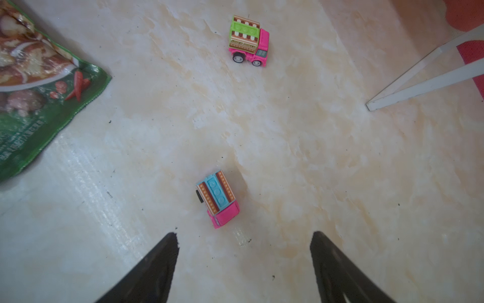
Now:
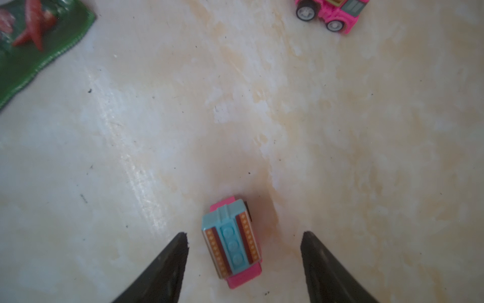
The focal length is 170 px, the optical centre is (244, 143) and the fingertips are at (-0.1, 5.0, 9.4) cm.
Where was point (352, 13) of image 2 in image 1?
[262, 56]
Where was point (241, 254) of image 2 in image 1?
[223, 197]
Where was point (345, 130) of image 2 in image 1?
[277, 121]
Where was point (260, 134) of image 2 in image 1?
[225, 131]
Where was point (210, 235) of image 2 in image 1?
[202, 187]
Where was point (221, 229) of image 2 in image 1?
[208, 182]
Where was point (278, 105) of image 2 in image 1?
[233, 112]
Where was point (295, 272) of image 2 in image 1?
[266, 221]
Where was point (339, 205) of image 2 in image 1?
[285, 168]
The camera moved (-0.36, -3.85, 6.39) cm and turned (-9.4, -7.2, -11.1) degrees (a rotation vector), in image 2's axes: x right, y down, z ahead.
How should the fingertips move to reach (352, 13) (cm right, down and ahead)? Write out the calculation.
Match in image 1: (262, 56)
Lens distortion: small
Corrected for the turn = (262, 56) rotated by (9.4, 7.2, 11.1) degrees = (309, 22)
Shift in x = 309 - 352 = -43 px
Pixels from centre = 309 - 244 = 65 px
Depth = (focal length · move right - pixels from centre · move ahead) / shift = (170 · (-0.36) - 65 · 6.39) / (-43) = (-61.2 - 415.35) / (-43) = -476.55 / (-43) = 11.1 cm
Right of the camera ≈ 7.1 cm
Down from the camera ≈ -8.0 cm
Offset = (right, down, depth) - fingertips = (7.1, -8.0, 11.1) - (-0.1, 5.0, 9.4) = (7.2, -13.0, 1.7) cm
Between the fingers? no
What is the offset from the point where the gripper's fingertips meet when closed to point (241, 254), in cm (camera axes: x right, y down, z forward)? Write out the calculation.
Match in image 1: (223, 197)
Lens distortion: small
Corrected for the turn = (223, 197) rotated by (9.4, 7.2, 11.1) degrees = (238, 165)
Shift in y = 165 - 254 = -89 px
Pixels from centre = 165 - 143 = 22 px
Depth = (focal length · move down - pixels from centre · move ahead) / shift = (170 · (-3.85) - 22 · 6.39) / (-89) = (-654.5 - 140.58) / (-89) = -795.08 / (-89) = 8.9 cm
Right of the camera ≈ -0.2 cm
Down from the camera ≈ 5.5 cm
Offset = (right, down, depth) - fingertips = (-0.2, 5.5, 8.9) - (-0.1, 5.0, 9.4) = (-0.1, 0.5, -0.5) cm
Between the fingers? yes
